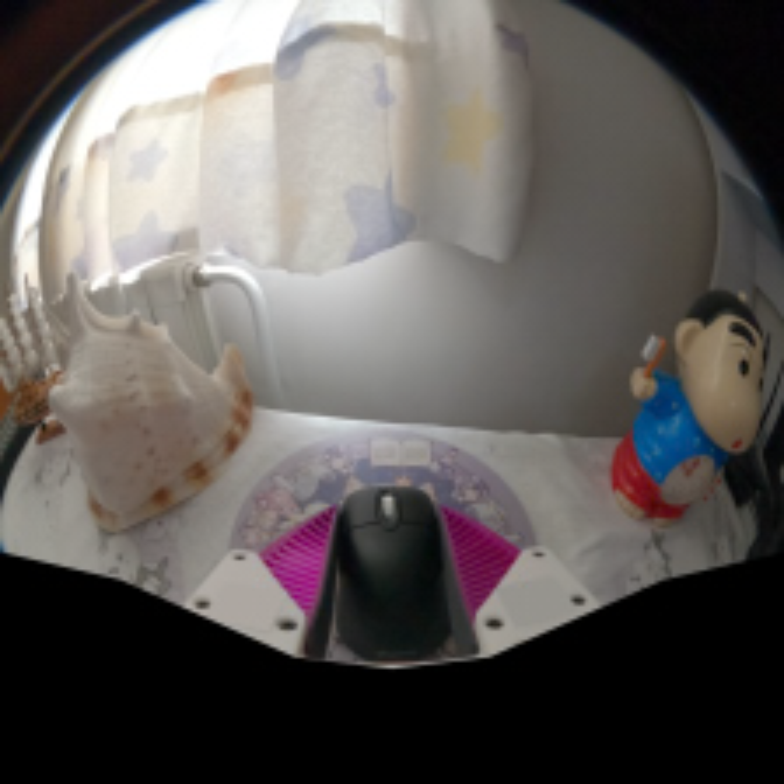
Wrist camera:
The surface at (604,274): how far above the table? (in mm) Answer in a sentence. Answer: Its height is 129 millimeters.
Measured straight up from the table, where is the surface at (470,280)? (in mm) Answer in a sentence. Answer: Its height is 64 millimeters.
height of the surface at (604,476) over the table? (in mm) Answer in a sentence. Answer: Its height is 0 millimeters.
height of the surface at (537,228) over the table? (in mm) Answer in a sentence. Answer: Its height is 170 millimeters.
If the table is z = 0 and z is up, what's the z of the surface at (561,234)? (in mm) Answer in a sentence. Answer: It's 172 millimeters up.
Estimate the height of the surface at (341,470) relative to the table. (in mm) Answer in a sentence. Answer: It's 0 millimeters up.
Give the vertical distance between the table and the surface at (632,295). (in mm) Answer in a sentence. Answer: It's 110 millimeters up.
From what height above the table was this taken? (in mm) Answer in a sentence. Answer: The camera is at 206 millimeters.
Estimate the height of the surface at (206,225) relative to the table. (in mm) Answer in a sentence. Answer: It's 170 millimeters up.
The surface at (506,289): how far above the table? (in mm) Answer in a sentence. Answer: Its height is 60 millimeters.
